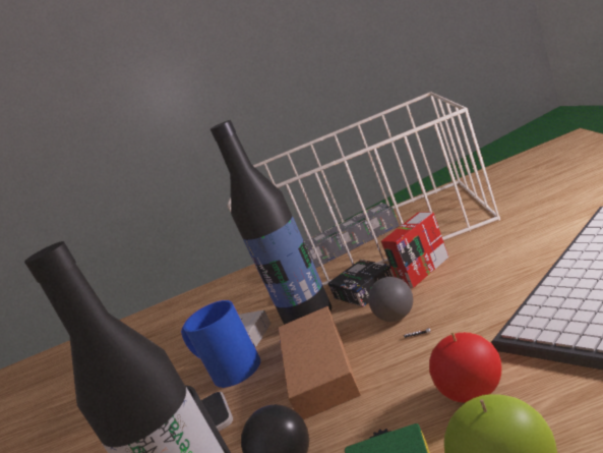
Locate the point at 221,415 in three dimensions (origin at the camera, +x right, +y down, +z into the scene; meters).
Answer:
(-0.095, 0.225, 0.665)

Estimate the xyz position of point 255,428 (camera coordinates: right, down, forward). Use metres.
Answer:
(-0.043, 0.188, 0.523)

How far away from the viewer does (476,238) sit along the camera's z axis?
2.748 ft

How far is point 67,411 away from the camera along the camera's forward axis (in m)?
0.854

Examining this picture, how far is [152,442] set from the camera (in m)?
0.421

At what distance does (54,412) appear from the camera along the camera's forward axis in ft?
2.852

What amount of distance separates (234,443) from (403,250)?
1.077 ft

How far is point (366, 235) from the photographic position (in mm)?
986

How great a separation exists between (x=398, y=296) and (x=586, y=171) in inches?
16.96

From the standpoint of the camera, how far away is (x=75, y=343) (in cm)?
41.5

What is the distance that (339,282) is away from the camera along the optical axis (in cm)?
81.9

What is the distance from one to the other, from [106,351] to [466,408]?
0.273 m

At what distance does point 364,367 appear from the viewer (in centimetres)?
65.3

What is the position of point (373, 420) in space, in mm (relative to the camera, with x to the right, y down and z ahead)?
(73, 196, 564)

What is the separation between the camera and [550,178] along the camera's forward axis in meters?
0.927
